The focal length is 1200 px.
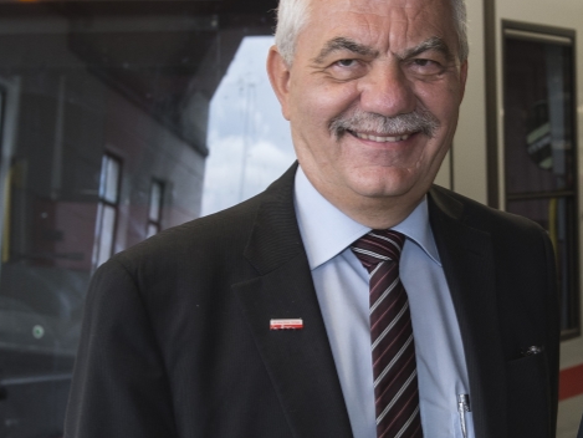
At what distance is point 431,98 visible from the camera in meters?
1.88

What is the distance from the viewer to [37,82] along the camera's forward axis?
3107 millimetres

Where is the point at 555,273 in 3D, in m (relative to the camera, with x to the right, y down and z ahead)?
(0.51, 0.10, 2.26)

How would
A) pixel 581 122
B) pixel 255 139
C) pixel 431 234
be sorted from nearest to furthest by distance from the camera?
1. pixel 431 234
2. pixel 255 139
3. pixel 581 122

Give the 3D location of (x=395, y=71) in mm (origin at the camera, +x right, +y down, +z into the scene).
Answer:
(161, -226, 1840)

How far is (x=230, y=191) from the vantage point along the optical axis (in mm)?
2865

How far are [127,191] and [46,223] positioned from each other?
250mm

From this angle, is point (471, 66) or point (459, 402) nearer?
point (459, 402)

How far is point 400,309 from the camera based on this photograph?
1.89 meters

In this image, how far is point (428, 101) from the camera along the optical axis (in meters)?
1.88

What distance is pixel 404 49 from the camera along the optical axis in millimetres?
1842

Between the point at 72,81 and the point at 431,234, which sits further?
the point at 72,81

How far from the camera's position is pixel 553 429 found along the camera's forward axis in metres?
2.06

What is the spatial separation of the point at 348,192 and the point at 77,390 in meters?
0.50

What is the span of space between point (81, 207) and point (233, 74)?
519 millimetres

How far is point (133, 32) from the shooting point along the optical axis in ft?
9.78

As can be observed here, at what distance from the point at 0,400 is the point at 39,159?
1.98 feet

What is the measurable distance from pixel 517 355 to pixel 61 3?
5.23 feet

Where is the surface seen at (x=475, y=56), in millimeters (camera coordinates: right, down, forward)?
(465, -411, 3015)

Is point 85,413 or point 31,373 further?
point 31,373

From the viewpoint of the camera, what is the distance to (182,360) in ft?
5.74

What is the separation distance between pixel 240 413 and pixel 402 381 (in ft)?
0.88

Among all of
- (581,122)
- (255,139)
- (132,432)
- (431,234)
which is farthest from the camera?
(581,122)
